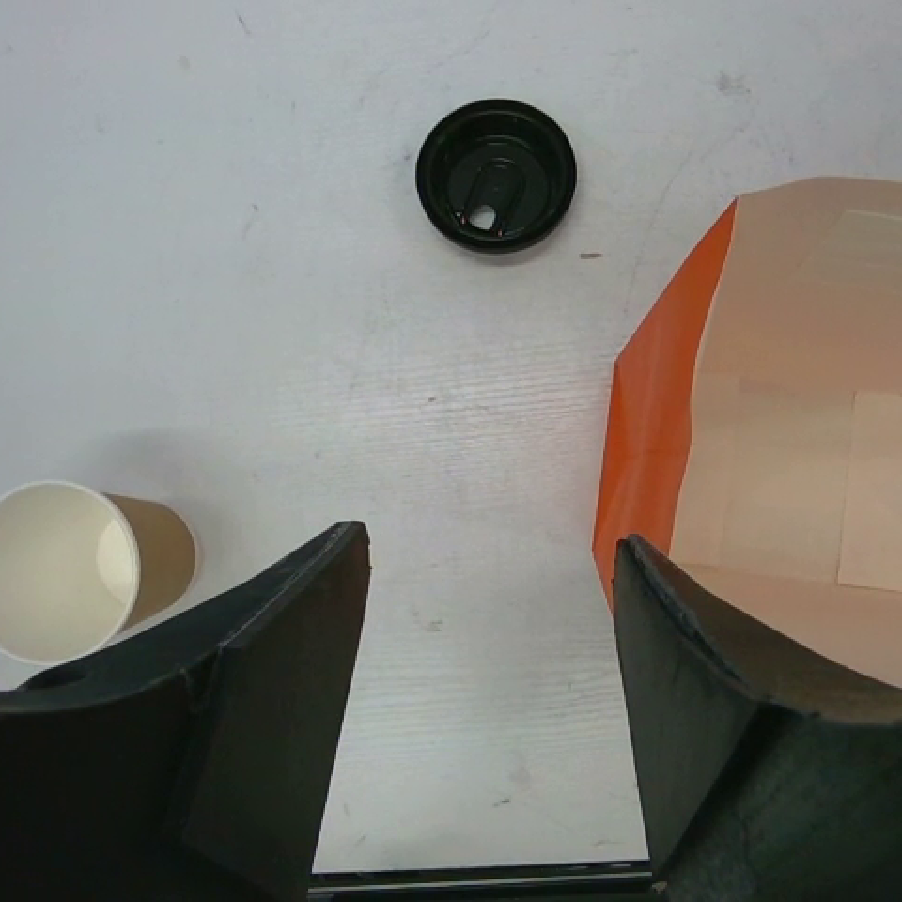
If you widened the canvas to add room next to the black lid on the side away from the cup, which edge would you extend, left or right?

Right.

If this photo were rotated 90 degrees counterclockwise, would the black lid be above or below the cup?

Above.

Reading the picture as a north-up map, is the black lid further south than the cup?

No.

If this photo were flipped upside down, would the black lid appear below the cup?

Yes.

